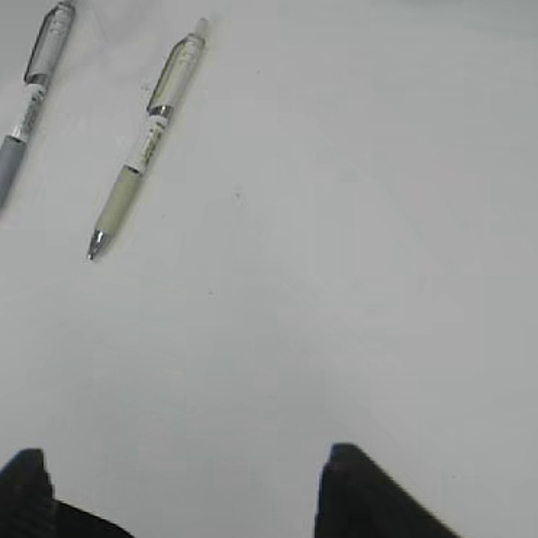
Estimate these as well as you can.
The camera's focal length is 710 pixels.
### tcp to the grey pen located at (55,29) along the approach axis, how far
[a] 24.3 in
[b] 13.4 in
[b]

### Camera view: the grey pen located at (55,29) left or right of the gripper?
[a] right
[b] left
[b]

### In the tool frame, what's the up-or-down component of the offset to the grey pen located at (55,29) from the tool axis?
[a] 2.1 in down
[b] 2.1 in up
[b]

